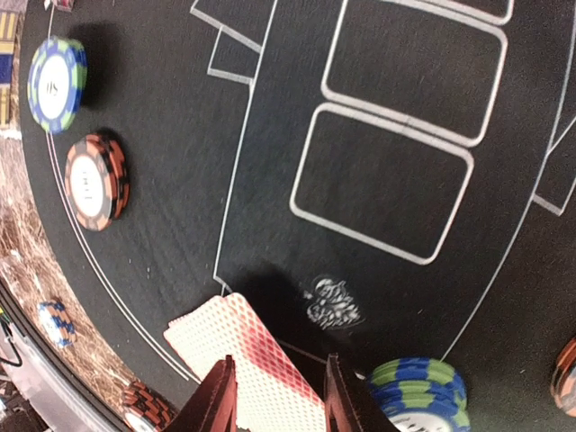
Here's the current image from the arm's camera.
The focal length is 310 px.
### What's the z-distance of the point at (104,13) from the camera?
Depth: 103 mm.

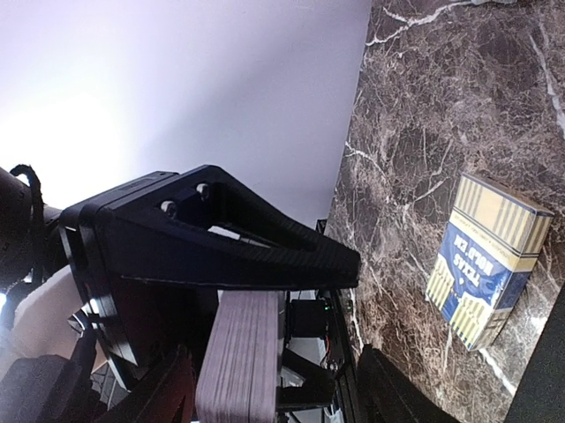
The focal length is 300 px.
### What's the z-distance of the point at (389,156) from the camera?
Depth: 314 mm.

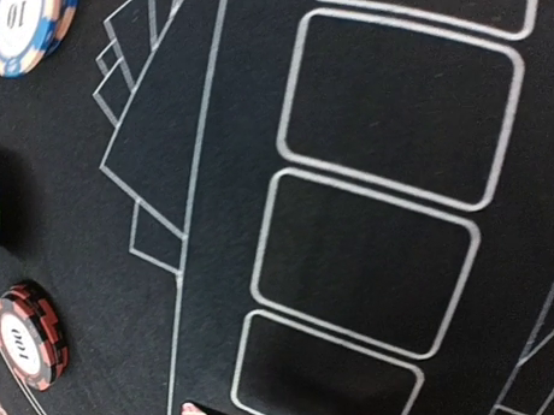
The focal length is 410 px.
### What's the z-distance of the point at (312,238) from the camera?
Depth: 90 mm.

